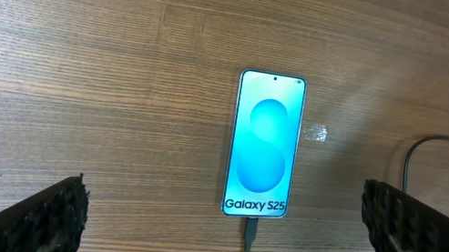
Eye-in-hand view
<question>Any idea how wide the phone @ column 270, row 93 is (mm)? Leave out the unit.</question>
<answer>68</answer>
<question>What is the longest measurement of the phone @ column 270, row 93 (mm)? Leave out the unit.</question>
<answer>145</answer>
<question>What distance separates the phone @ column 270, row 93 from the camera (mm)? Leave out the unit.</question>
<answer>294</answer>
